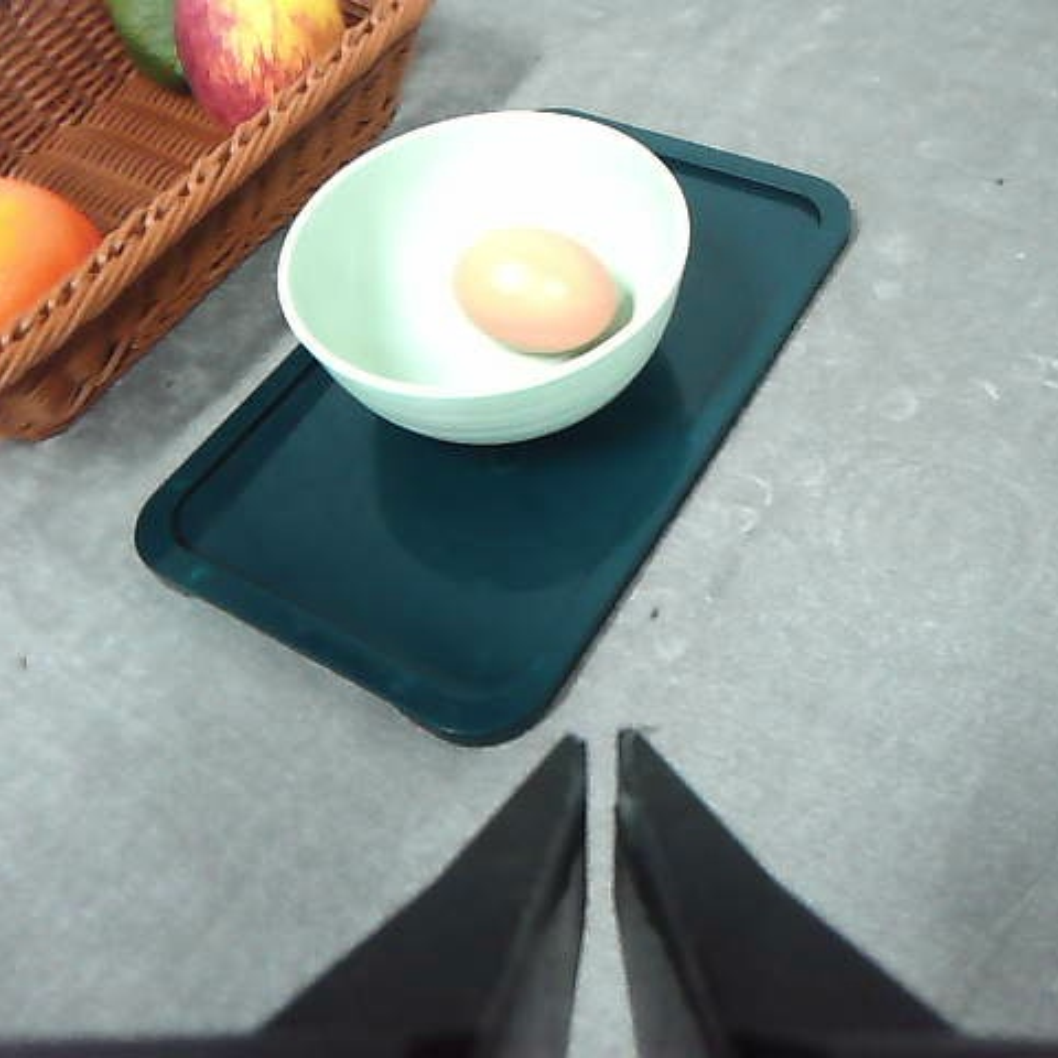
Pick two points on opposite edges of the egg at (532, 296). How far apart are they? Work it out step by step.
Actual size ≈ 4.5 cm
Opposite edges: (509, 344), (563, 235)
Size in pixels = √((563 − 509)² + (344 − 235)²) = 122 px
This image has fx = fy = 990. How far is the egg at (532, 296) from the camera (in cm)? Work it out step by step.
Distance = focal length × actual size / size in pixels = 990 × 4.5 / 122 = 36.5 cm
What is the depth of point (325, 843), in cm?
28.2
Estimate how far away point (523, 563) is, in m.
0.323
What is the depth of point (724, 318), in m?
0.375
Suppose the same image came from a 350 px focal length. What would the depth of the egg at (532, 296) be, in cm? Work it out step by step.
Distance = focal length × actual size / size in pixels = 350 × 4.5 / 122 = 12.9 cm
